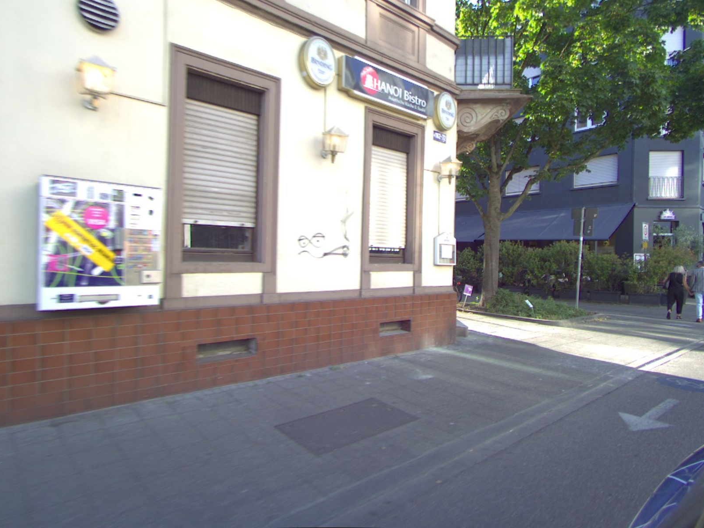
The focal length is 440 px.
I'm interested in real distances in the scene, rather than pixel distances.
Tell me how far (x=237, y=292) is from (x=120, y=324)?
1.26 metres

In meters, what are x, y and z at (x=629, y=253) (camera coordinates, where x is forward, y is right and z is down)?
(16.97, 10.42, -0.37)

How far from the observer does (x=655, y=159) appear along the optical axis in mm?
20414

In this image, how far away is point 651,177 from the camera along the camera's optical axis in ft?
66.4

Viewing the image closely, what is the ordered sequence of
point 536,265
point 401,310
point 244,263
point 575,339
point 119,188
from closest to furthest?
point 119,188 < point 244,263 < point 401,310 < point 575,339 < point 536,265

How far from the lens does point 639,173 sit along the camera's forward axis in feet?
66.6

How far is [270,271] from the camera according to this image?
5115mm

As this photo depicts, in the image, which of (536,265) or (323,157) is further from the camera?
(536,265)

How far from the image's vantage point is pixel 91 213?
352cm

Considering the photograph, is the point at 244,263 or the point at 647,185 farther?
the point at 647,185

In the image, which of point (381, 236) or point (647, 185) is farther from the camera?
point (647, 185)

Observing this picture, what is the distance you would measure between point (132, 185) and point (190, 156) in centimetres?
76

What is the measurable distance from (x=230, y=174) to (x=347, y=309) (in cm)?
225

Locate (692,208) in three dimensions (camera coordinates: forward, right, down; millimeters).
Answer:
(20138, 15060, -2360)

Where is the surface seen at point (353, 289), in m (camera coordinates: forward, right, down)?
(6.01, 0.01, 0.33)

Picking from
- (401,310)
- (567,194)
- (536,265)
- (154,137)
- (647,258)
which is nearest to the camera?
(154,137)

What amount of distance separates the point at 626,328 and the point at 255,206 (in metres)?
9.24

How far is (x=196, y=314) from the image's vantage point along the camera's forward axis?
14.5ft

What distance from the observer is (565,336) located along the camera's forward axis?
8.61m

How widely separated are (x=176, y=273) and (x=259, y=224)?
1.17 metres

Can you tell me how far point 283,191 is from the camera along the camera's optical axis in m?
5.29

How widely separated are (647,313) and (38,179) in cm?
1576

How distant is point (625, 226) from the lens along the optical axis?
20.6 metres
